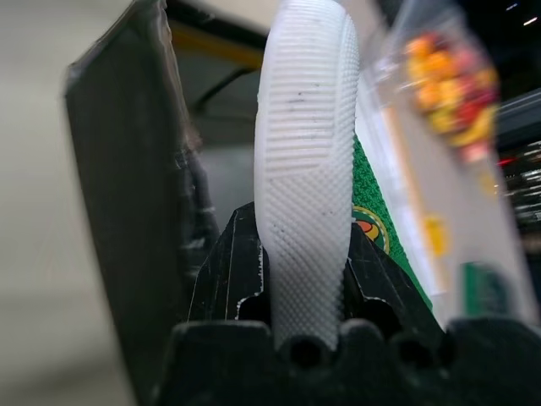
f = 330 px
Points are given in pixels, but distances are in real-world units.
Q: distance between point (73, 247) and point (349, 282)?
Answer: around 12.7 centimetres
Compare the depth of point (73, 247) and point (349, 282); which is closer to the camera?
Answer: point (349, 282)
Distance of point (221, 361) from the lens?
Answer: around 5.4 centimetres
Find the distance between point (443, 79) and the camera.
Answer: around 44.5 centimetres
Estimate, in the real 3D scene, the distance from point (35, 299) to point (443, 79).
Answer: around 49.9 centimetres
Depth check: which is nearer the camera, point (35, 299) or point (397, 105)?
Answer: point (35, 299)
